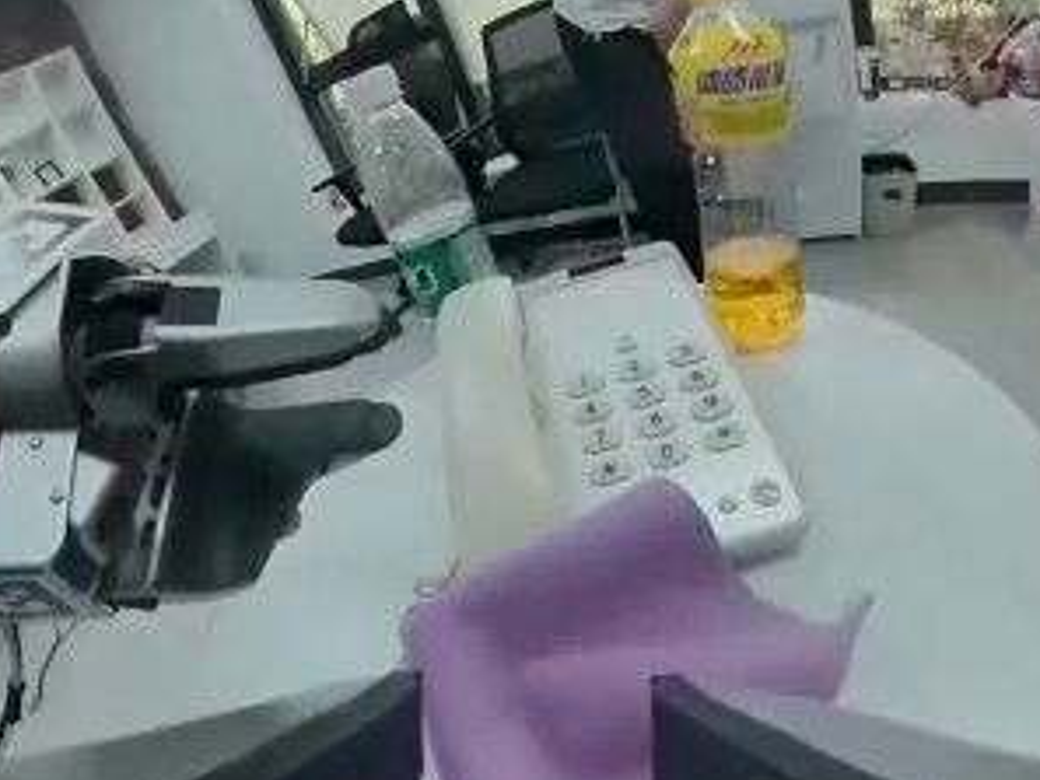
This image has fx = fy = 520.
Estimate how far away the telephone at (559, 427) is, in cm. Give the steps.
Real span ≈ 15.3 cm
Opposite edges: (446, 449), (742, 393)
Span in the image = √((742 - 446)² + (449 - 393)²) = 301 px
Depth = focal length × real span / span in the image = 520 × 15.3 / 301 = 26.4 cm
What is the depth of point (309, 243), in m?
2.890
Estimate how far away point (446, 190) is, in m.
0.327
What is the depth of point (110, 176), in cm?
241.1
